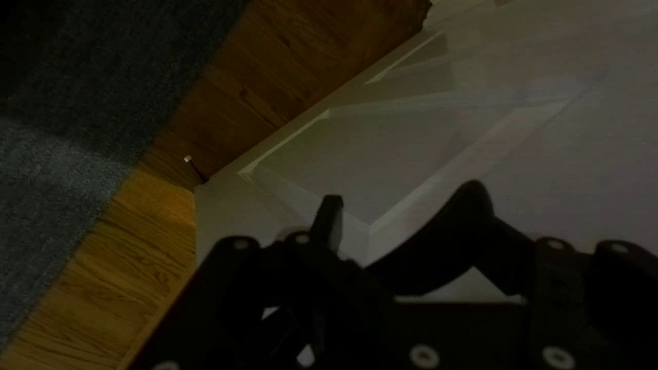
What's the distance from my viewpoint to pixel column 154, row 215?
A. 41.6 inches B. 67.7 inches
A
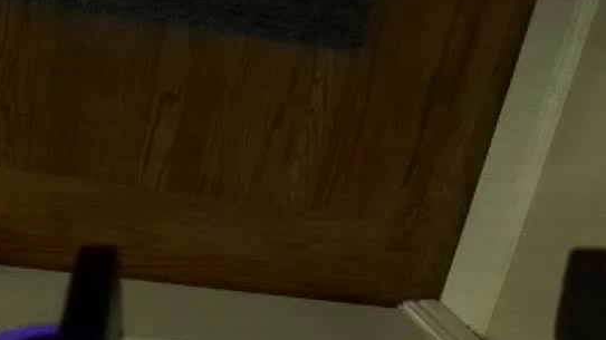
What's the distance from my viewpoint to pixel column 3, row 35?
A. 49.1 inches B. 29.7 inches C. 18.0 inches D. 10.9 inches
A
